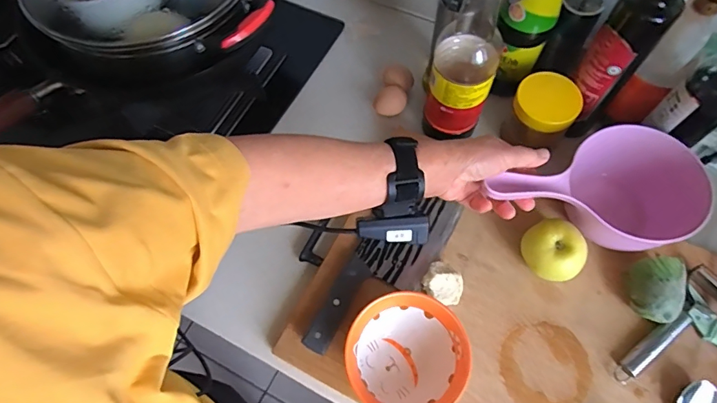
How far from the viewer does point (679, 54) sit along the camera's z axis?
1.648 ft

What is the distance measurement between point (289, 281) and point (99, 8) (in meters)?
0.405

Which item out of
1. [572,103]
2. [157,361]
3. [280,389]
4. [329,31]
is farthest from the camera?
[280,389]

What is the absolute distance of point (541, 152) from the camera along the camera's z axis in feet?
1.465

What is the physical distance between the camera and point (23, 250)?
17.5 centimetres

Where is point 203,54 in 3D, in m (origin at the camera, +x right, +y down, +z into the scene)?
(-0.179, -0.170, 0.510)

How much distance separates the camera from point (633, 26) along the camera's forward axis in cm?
47.0

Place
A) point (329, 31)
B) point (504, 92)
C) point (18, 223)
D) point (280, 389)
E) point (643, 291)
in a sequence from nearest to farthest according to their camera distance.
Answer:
point (18, 223) < point (643, 291) < point (504, 92) < point (329, 31) < point (280, 389)

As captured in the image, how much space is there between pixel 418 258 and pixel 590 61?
312mm

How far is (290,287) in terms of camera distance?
557 mm

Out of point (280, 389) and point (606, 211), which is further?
point (280, 389)

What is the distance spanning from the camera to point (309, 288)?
1.775 ft

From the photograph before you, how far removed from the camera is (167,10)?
524 millimetres

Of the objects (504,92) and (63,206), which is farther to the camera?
(504,92)

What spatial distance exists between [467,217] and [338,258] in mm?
170

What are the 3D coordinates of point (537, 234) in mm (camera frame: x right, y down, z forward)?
(204, 38, 504)

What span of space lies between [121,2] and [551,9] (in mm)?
527

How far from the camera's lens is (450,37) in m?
0.544

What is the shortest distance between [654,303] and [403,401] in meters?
0.290

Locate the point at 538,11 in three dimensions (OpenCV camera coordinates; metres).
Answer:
(0.217, -0.229, 0.533)

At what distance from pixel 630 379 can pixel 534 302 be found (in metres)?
0.122

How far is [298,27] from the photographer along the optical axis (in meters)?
0.727

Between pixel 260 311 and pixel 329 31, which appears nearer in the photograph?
pixel 260 311
